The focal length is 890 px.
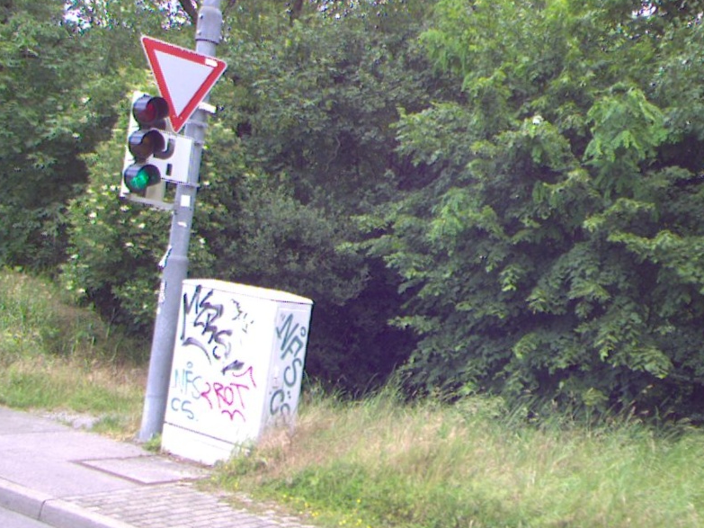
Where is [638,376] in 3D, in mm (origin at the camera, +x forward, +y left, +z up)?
(9415, -3144, -1183)

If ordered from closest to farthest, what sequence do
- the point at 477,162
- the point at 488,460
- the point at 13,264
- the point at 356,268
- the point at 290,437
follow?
the point at 488,460
the point at 290,437
the point at 477,162
the point at 356,268
the point at 13,264

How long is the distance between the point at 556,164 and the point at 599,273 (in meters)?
1.39

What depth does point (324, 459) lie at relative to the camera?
674 centimetres

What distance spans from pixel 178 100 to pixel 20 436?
125 inches

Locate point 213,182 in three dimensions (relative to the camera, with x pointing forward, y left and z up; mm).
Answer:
(12547, 1874, 1067)

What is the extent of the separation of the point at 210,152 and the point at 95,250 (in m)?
2.00

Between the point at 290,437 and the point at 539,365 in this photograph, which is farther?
the point at 539,365

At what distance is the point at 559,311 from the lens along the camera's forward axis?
11.8 metres

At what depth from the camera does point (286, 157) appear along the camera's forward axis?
13.7 meters

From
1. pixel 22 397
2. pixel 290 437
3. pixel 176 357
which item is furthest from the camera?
pixel 22 397

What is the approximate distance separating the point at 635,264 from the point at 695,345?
1.11 m

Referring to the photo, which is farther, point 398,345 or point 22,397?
point 398,345

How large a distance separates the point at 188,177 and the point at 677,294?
5.01m

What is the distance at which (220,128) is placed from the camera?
1285 cm

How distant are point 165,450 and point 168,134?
2.70 metres

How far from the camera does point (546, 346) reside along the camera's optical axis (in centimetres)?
997

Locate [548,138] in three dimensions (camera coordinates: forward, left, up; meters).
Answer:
(9.49, -2.12, 1.29)

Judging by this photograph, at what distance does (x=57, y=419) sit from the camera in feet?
30.4

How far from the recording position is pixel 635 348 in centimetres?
899

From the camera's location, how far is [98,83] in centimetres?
1347

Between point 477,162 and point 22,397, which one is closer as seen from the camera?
point 22,397

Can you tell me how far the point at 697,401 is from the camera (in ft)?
33.0
